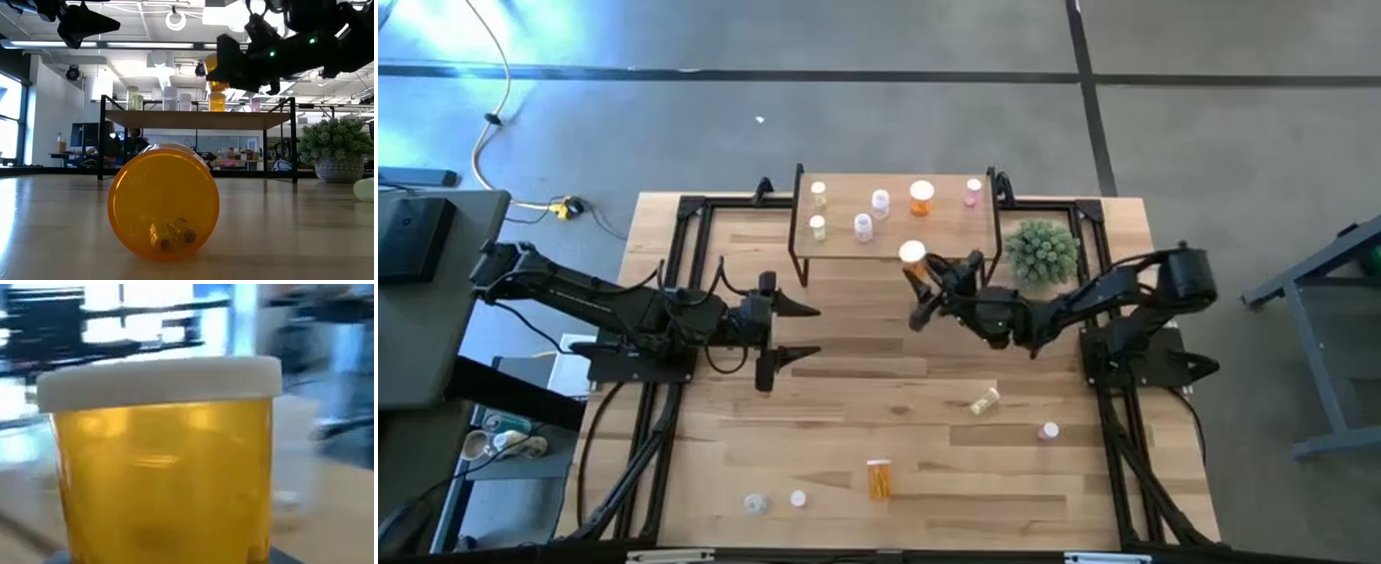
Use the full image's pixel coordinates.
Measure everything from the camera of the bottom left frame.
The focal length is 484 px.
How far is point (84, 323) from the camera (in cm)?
279.9
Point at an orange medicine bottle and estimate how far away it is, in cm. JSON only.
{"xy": [163, 552], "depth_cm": 8.3}
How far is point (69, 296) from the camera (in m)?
2.69
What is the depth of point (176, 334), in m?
3.13
